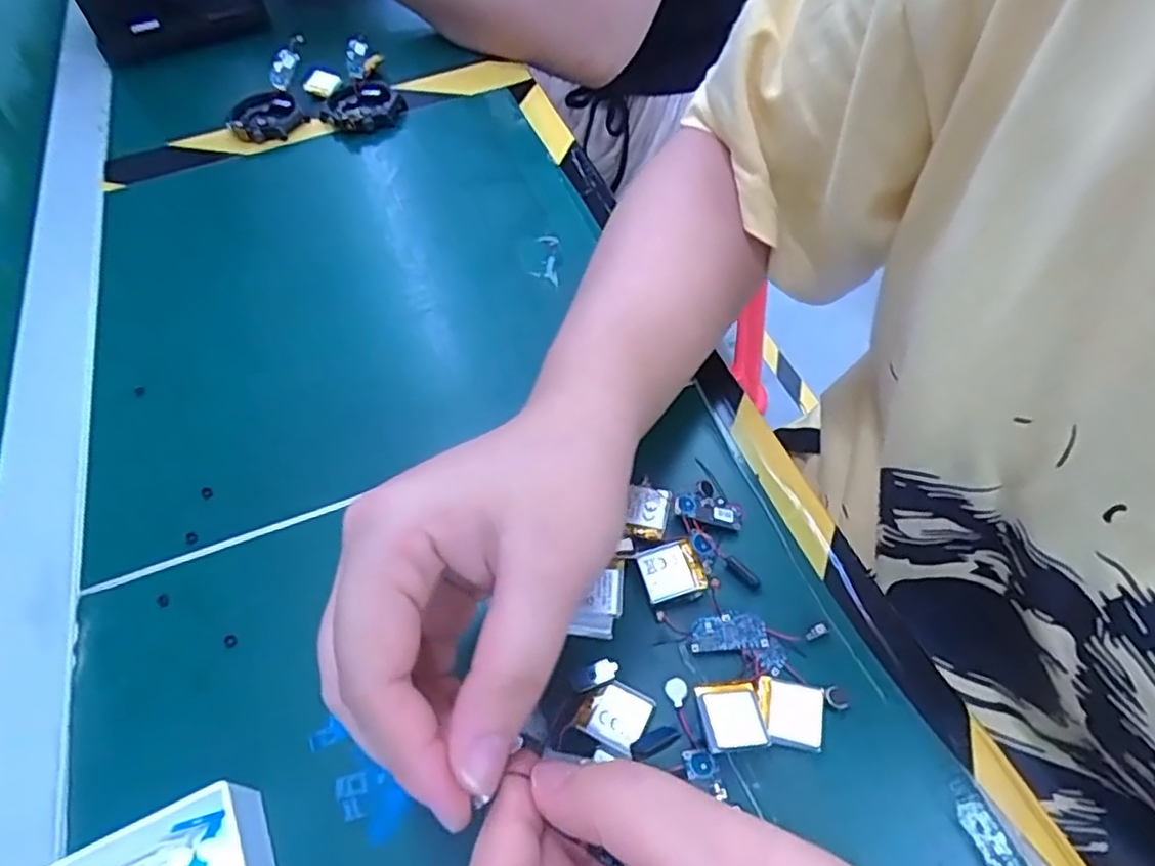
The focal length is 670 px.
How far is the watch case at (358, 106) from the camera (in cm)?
48.2
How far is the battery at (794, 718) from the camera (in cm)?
23.5
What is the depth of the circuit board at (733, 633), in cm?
25.1
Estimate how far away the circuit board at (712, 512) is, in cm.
27.9
